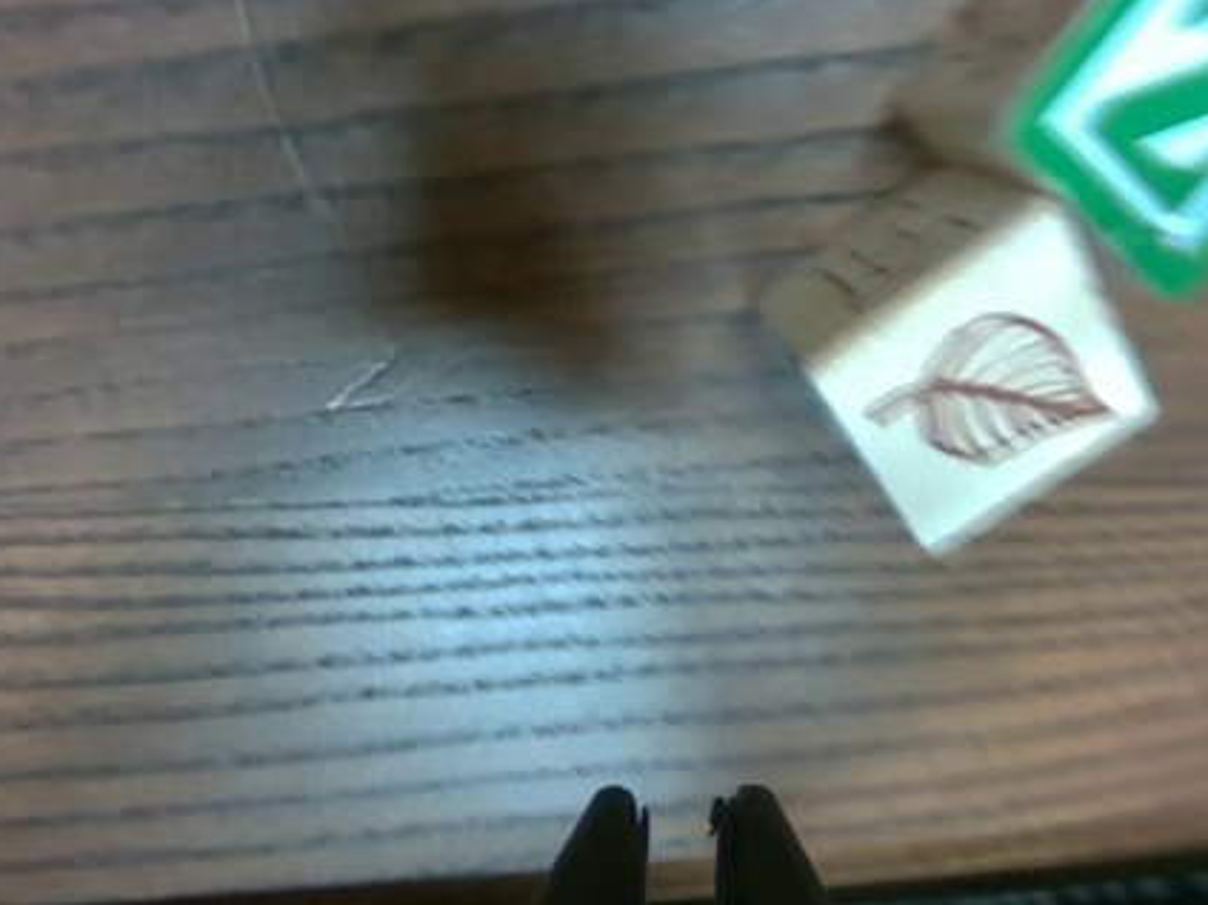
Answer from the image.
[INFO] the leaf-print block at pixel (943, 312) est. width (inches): 1.2
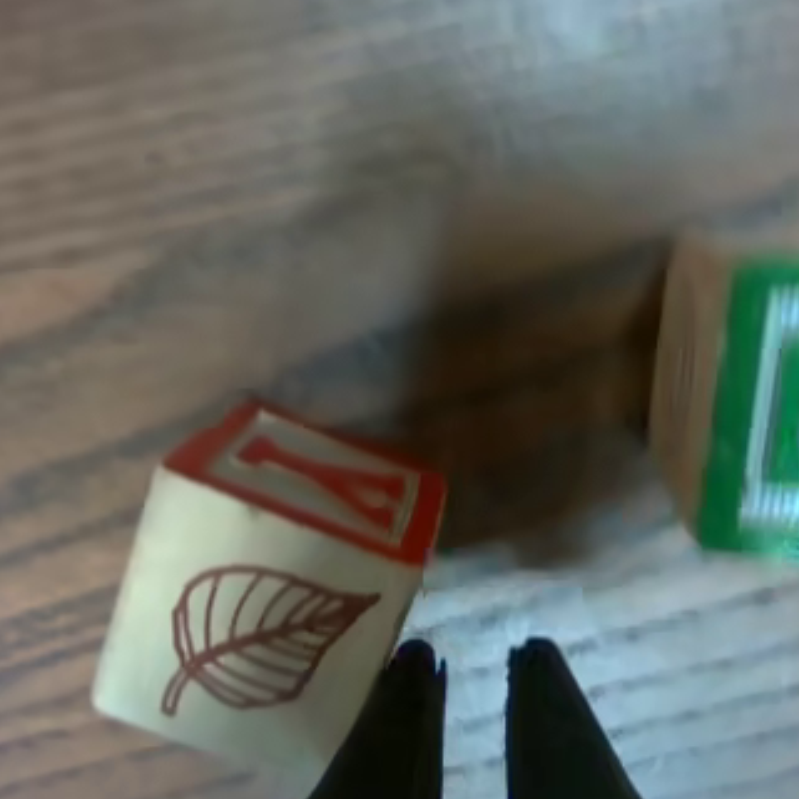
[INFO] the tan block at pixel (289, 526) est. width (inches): 1.1
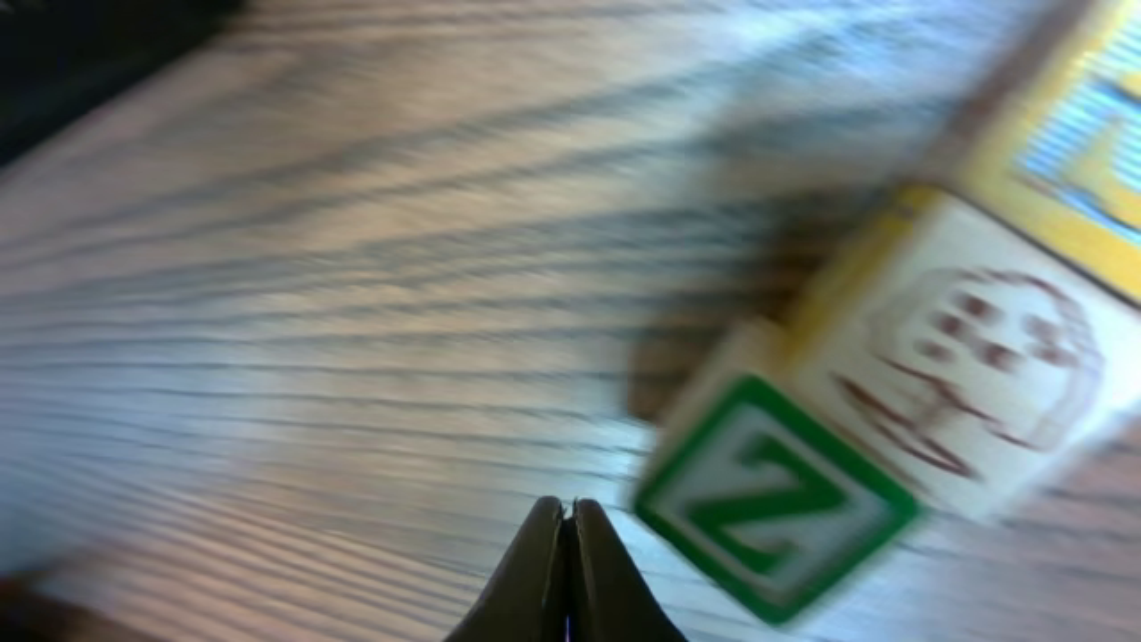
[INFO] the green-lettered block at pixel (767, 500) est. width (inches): 1.1
